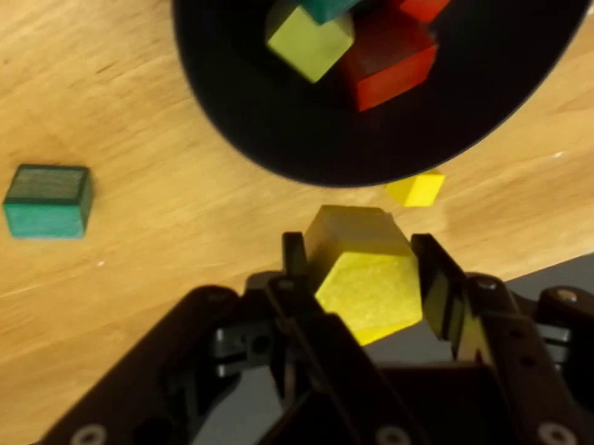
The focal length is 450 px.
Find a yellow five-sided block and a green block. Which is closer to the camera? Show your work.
Yellow five-sided block: pixel (362, 260), depth ≈ 14.0 cm
Green block: pixel (48, 196), depth ≈ 25.7 cm
Compare the depths: 14.0 < 25.7
Answer: yellow five-sided block
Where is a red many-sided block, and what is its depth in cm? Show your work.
Location: (387, 62)
Endpoints: (345, 74), (428, 32)
Size in pixels = √((428 − 345)² + (74 − 32)²) = 93 px
Actual size ≈ 4.4 cm
Depth = focal length × actual size ÷ size in pixels = 450 × 4.4 ÷ 93 = 21.3 cm
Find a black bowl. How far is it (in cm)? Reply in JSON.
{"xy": [290, 121], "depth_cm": 24.5}
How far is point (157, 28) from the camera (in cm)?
23.2
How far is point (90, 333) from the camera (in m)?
0.400
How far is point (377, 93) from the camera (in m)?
0.249
